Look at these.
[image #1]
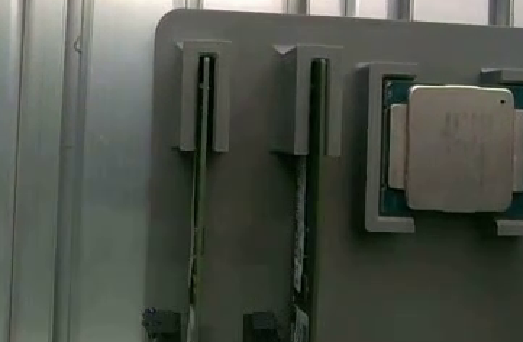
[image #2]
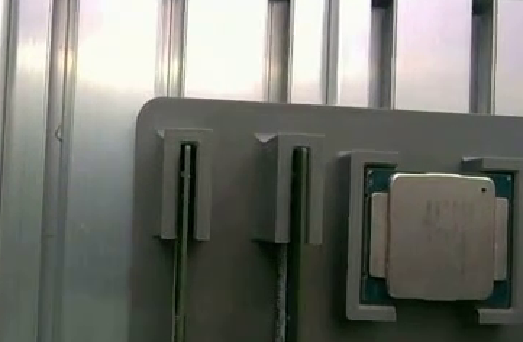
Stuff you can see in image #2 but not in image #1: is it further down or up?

Up

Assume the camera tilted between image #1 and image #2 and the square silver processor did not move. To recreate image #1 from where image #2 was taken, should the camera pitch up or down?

Down

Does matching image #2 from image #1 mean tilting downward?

No

